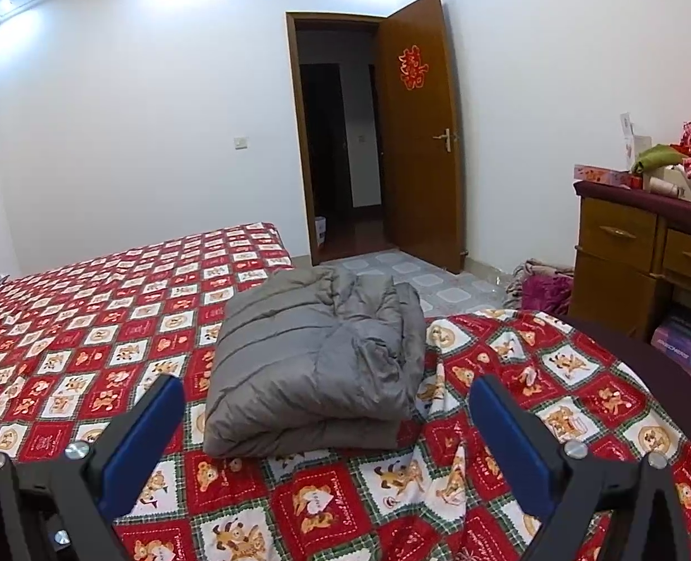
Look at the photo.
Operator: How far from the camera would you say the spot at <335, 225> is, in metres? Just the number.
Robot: 3.870
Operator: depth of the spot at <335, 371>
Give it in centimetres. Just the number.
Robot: 30.3
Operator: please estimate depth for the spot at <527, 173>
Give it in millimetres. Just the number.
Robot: 1572
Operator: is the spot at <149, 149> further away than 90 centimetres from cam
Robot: Yep
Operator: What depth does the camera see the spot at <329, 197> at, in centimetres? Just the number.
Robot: 395.1
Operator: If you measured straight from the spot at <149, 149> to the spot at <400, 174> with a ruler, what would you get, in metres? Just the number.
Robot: 1.902
